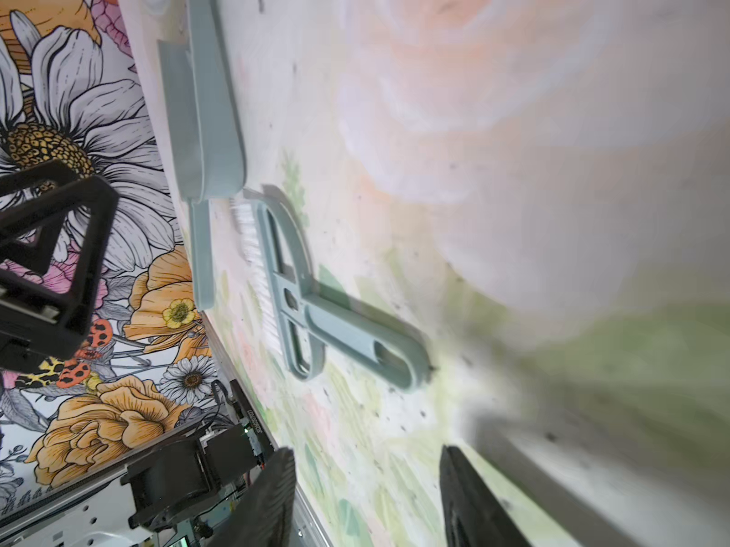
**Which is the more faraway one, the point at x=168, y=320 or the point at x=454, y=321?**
the point at x=168, y=320

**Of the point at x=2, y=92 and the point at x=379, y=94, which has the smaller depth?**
the point at x=379, y=94

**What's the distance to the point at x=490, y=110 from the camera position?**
approximately 66 millimetres

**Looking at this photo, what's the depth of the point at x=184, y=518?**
approximately 328 millimetres

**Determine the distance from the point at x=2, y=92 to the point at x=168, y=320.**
approximately 376 millimetres

